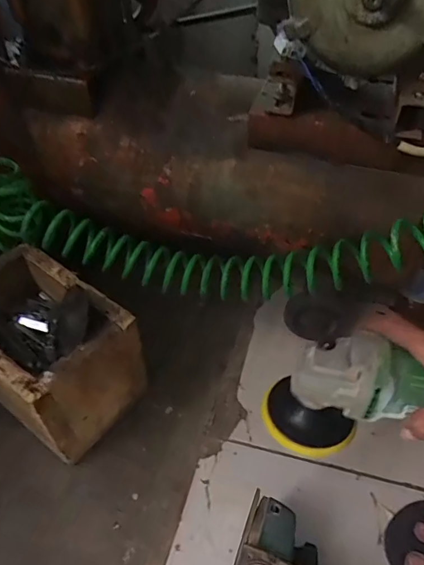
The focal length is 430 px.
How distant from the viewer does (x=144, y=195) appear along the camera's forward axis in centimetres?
56.4

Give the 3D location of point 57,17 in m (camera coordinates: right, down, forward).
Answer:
(-0.174, -0.302, 0.521)

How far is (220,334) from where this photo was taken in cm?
64.4

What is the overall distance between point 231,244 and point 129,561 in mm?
394

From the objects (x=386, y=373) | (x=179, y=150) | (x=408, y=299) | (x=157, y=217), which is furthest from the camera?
(x=408, y=299)

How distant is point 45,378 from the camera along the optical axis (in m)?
0.436

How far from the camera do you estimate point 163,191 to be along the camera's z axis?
1.820ft

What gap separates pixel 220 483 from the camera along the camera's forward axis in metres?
0.521

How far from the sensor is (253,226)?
1.802 feet

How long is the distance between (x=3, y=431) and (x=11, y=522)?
14.4 centimetres

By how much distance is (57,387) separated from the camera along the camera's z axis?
441mm

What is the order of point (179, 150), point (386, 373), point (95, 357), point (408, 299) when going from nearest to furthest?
point (386, 373), point (95, 357), point (179, 150), point (408, 299)

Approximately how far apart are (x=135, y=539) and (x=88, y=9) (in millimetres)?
616

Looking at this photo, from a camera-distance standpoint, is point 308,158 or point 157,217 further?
point 157,217

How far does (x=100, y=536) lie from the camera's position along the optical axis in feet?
1.614

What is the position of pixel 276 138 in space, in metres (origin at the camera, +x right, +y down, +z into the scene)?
(0.076, -0.167, 0.502)

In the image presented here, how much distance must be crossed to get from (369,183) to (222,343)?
0.305m

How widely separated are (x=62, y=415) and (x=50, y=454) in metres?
0.130

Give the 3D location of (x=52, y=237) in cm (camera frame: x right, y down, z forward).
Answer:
(-19.2, -5.3, 54.1)

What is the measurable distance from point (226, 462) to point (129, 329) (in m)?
0.213

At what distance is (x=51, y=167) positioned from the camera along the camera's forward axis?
0.590m

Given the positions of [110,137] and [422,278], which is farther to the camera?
[422,278]

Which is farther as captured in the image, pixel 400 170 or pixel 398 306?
pixel 398 306
